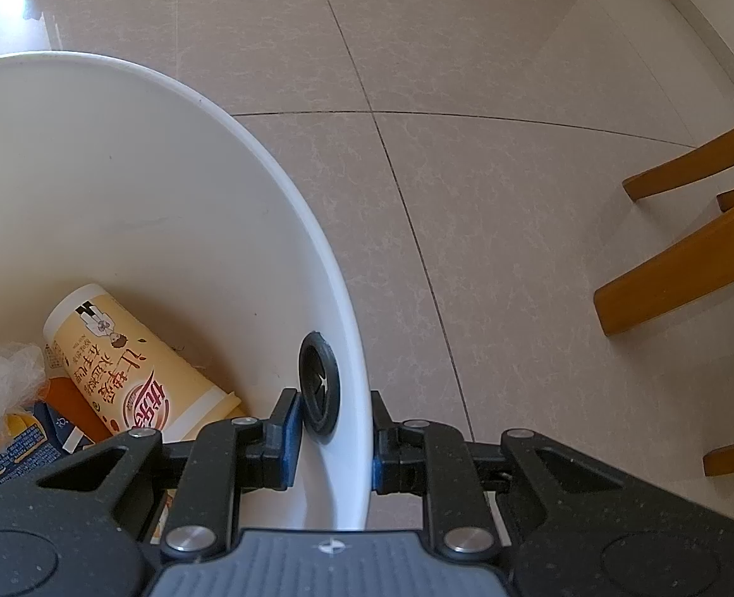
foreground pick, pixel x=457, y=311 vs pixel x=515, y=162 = Pixel x=457, y=311.
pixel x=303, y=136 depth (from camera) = 45.8 centimetres.
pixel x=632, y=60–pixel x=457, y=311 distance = 82.9 centimetres.
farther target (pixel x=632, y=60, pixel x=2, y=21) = Pixel x=632, y=60.
